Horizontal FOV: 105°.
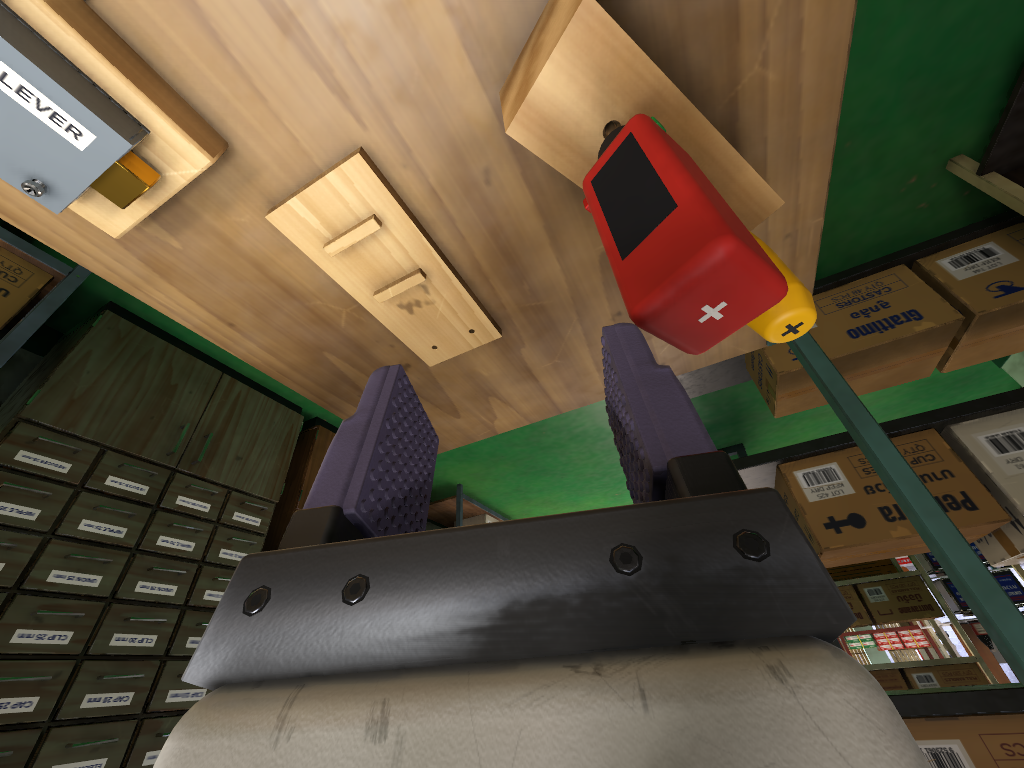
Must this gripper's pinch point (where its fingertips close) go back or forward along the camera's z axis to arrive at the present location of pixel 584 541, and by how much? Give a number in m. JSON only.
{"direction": "back", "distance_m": 0.070}

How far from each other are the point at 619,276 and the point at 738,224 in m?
0.044

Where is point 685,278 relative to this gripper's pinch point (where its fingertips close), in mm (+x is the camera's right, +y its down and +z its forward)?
(57, -36, -5)

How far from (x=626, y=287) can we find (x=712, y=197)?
1.69 inches

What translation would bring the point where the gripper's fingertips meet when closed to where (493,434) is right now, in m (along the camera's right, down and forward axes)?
(-0.030, 0.081, 0.503)

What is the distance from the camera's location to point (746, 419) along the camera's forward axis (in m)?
2.394

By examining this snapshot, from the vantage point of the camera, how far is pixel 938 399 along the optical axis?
2.368 metres

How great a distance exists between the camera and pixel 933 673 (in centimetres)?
299.0

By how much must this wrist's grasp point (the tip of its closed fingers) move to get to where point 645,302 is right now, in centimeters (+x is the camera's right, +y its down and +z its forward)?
(4.7, -3.0, 0.5)

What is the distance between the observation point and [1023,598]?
10.699ft

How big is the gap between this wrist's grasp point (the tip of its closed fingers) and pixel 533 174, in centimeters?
25.1

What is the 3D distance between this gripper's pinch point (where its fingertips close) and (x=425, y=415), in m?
0.031

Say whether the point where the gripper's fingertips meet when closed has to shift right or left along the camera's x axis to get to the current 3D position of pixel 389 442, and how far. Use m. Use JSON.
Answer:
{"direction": "left", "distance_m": 0.032}

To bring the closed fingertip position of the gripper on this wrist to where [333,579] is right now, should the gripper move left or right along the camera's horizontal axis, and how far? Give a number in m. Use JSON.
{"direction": "left", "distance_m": 0.030}

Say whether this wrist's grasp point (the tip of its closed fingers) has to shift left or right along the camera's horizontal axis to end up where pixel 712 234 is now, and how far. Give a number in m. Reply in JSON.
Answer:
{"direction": "right", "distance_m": 0.062}

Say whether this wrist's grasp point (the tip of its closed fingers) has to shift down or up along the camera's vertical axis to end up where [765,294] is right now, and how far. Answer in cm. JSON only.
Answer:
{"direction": "up", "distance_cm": 3.2}

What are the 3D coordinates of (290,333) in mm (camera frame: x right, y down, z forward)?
(-245, -56, 431)

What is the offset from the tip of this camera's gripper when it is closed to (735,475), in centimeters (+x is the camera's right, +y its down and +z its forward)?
(4.1, 1.5, -6.1)

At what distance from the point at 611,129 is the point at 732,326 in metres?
0.152

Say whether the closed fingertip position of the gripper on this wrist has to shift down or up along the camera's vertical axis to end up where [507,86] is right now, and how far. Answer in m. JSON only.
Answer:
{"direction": "up", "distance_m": 0.197}
